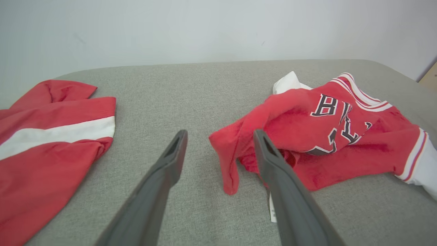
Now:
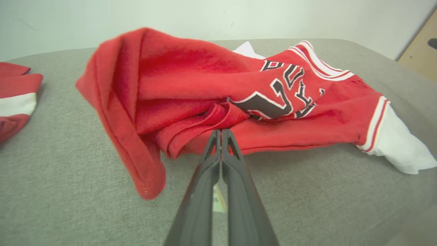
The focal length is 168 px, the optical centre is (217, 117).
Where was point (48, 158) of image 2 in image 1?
[139, 180]
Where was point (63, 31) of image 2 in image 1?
[111, 47]
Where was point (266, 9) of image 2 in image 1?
[296, 29]
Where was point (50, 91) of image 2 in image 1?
[123, 113]
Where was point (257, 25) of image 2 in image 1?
[287, 44]
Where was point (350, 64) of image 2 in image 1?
[384, 91]
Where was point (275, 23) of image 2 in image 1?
[304, 42]
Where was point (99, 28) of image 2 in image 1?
[143, 45]
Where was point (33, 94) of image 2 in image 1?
[113, 117]
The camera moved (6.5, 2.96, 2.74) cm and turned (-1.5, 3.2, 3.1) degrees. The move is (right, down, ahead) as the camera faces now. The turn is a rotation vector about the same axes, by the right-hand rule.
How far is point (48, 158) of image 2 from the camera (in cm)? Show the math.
Same point in image 1: (139, 180)
Lens distortion: too large to triangulate
Estimated depth ~ 14.6 cm
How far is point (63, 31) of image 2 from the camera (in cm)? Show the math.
Same point in image 1: (111, 47)
Lens distortion: too large to triangulate
Estimated depth ~ 41.6 cm
